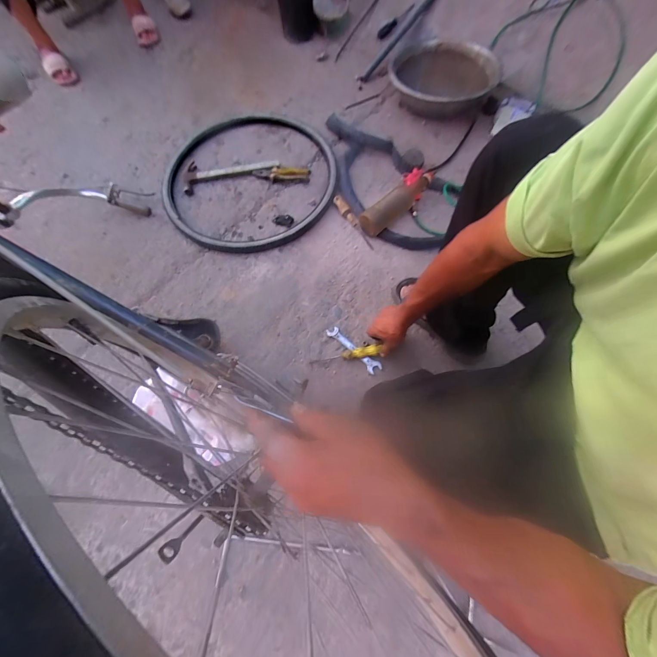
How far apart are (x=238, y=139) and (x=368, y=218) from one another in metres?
0.636

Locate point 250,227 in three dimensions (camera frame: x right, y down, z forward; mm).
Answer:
(-254, -331, 913)

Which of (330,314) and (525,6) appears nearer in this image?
(330,314)

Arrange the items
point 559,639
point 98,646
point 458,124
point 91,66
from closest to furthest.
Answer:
point 98,646 < point 559,639 < point 458,124 < point 91,66

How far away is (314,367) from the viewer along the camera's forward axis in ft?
2.406

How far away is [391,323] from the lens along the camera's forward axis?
647 mm

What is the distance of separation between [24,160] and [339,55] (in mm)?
1333

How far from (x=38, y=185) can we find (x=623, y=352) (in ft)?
5.180

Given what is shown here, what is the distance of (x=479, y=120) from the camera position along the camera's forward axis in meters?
1.061

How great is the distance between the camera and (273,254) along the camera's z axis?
0.859m

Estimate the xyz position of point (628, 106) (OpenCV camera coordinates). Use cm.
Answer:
(21.3, -15.8, 19.8)

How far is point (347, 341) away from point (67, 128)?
4.612 ft

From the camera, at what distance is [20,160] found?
3.458 feet

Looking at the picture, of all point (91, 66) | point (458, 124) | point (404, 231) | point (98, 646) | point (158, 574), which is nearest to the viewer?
point (98, 646)

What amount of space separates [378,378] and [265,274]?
1.472ft

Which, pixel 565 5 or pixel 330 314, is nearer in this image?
pixel 330 314

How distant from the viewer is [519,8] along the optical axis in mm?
1113

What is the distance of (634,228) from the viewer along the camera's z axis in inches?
8.31

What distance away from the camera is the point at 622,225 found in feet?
0.725

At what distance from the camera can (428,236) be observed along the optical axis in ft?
2.752

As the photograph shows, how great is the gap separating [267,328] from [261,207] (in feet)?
1.479

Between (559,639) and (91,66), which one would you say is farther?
(91,66)

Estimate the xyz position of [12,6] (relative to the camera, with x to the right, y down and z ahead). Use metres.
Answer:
(-1.175, -1.199, 1.041)
